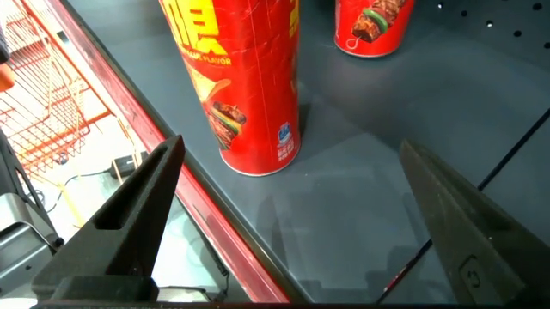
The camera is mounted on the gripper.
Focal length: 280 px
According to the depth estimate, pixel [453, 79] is 280 millimeters from the camera.
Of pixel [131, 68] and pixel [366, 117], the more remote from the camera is pixel [131, 68].
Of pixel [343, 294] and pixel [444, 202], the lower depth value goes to pixel [444, 202].
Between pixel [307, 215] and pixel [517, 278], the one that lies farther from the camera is pixel [307, 215].
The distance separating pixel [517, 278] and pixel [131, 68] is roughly 376 millimeters.
